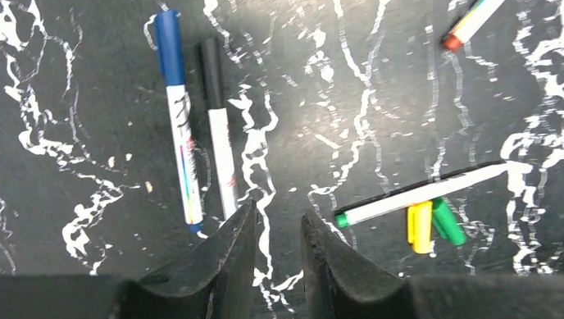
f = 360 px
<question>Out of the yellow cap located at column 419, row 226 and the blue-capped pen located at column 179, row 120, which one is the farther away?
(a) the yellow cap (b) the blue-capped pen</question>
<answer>a</answer>
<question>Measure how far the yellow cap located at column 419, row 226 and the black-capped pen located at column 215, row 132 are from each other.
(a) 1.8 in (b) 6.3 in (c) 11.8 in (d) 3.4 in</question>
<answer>b</answer>
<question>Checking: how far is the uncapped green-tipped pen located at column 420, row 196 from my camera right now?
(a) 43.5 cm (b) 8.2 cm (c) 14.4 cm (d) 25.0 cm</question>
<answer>d</answer>
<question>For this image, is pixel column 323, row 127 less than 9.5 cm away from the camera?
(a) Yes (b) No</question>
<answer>b</answer>
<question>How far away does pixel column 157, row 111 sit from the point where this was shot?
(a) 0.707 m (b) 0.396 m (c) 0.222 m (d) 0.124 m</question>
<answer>c</answer>
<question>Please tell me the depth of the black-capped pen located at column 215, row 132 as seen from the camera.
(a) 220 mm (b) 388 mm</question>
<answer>a</answer>
